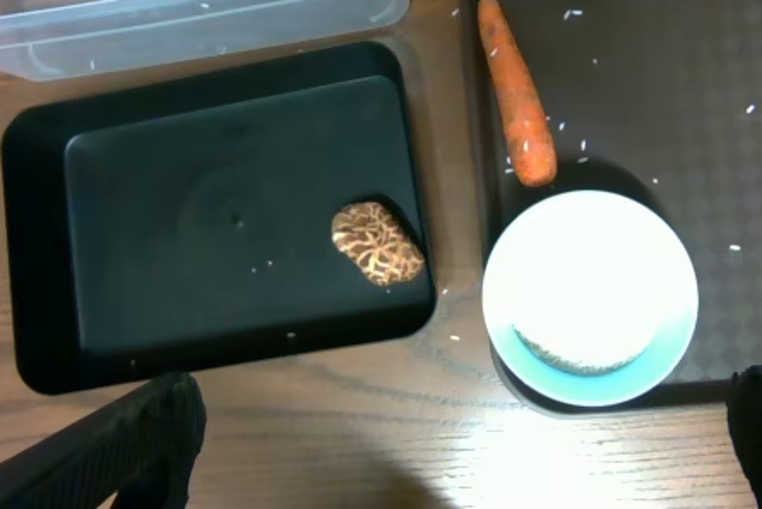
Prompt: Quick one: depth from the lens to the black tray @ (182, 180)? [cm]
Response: approximately 39 centimeters

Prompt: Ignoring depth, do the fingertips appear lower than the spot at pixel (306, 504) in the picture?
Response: no

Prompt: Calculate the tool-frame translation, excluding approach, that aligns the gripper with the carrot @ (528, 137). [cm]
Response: right by 4 centimeters, down by 4 centimeters

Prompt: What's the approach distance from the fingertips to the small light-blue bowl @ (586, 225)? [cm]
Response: approximately 22 centimeters

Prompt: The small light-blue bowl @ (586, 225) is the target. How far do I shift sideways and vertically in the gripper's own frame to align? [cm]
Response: right by 7 centimeters, down by 9 centimeters

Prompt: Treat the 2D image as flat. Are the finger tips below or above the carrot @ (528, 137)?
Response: below

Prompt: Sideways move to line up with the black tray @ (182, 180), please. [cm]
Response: left by 20 centimeters

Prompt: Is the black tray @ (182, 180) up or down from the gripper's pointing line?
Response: down

